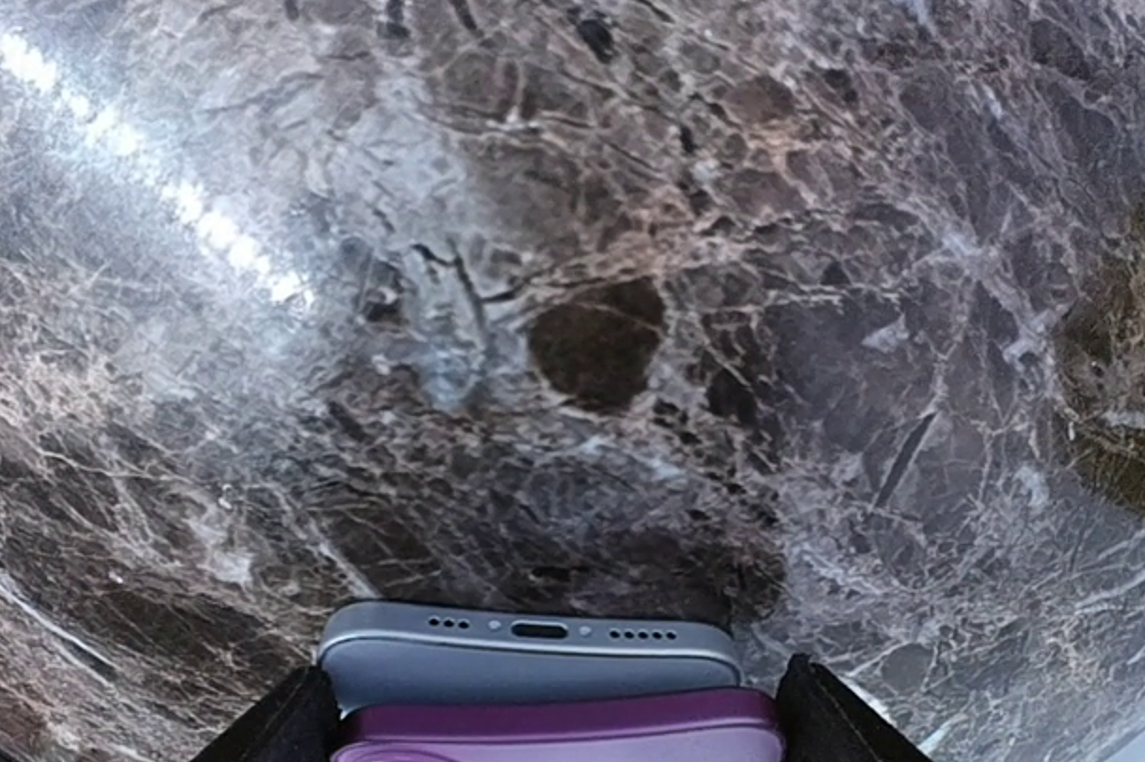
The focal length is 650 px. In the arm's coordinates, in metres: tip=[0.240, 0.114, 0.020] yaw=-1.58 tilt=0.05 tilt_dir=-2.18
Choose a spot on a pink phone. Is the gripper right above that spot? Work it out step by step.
Pink phone: pixel (680, 761)
Where the gripper would land: (559, 705)
Gap right in the picture ≈ 0.017 m
Gap up in the picture ≈ 0.002 m
Picture right, in the arm's axes = (cos(yaw), sin(yaw)) = (cos(-1.58), sin(-1.58)) = (-0.009, -1.000)
Picture up, in the arm's axes = (-sin(yaw), cos(yaw)) = (1.000, -0.009)
Move = gap right · picture right + gap up · picture up = 0.017 · (-0.009, -1.000) + 0.002 · (1.000, -0.009) = (0.002, -0.017) m
Target = tip + move = (0.240, 0.114) + (0.002, -0.017) = (0.242, 0.097) m
Length of the move = √(0.002² + (-0.017)²) = 0.017 m
Lined up (within 0.02 m)? 0.017 < 0.02, so yes
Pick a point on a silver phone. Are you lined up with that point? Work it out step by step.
Silver phone: pixel (388, 653)
Where the gripper would land: (559, 705)
Gap right in the picture ≈ -0.025 m
Gap up in the picture ≈ 0.015 m
Picture right, in the arm's axes = (cos(yaw), sin(yaw)) = (cos(-1.58), sin(-1.58)) = (-0.009, -1.000)
Picture up, in the arm's axes = (-sin(yaw), cos(yaw)) = (1.000, -0.009)
Move = gap right · picture right + gap up · picture up = -0.025 · (-0.009, -1.000) + 0.015 · (1.000, -0.009) = (0.015, 0.025) m
Target = tip + move = (0.240, 0.114) + (0.015, 0.025) = (0.255, 0.139) m
Length of the move = √(0.015² + 0.025²) = 0.029 m
Lined up (within 0.02 m)? 0.029 ≥ 0.02, so no
